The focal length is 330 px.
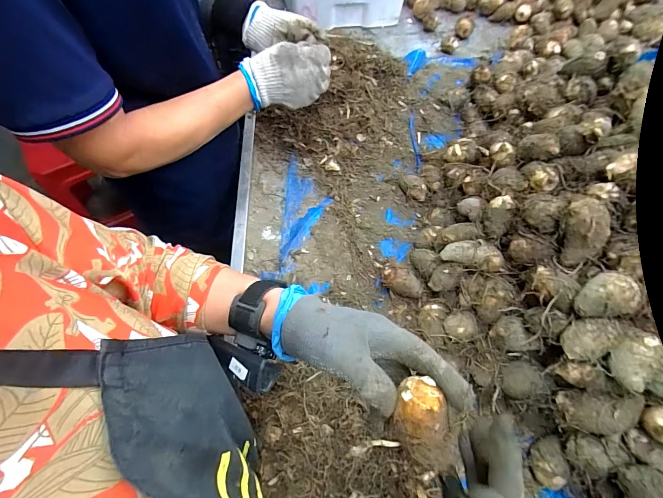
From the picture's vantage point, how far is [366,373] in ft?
0.84

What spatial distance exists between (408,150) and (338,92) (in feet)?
0.60

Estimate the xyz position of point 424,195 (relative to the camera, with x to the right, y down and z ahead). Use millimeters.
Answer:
(169, -96, 604)

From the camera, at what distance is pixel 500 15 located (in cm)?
96.7

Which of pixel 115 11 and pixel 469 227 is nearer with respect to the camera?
pixel 115 11

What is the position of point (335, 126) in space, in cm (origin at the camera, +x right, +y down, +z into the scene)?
(0.7, -24.0, 65.6)

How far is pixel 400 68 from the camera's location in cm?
76.3

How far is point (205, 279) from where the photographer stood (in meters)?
0.33

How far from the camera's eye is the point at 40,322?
0.581 ft

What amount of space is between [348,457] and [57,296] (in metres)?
0.34

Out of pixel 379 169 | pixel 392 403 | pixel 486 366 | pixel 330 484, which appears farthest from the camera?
pixel 379 169

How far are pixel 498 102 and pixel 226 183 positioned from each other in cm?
54.8

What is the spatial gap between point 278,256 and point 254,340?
0.794 feet

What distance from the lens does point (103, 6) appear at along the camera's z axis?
0.32 m

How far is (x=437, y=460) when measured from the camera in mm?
242

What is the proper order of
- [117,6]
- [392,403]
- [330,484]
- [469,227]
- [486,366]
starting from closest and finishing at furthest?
1. [392,403]
2. [117,6]
3. [330,484]
4. [486,366]
5. [469,227]

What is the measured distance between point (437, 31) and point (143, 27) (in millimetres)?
811

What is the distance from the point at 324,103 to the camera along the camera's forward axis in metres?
0.67

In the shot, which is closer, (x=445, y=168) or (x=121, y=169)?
(x=121, y=169)

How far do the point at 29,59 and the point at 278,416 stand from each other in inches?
17.38

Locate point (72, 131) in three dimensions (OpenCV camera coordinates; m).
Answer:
(-0.268, -0.122, 0.345)

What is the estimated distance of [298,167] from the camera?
64.2 centimetres

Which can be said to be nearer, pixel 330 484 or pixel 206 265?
pixel 206 265
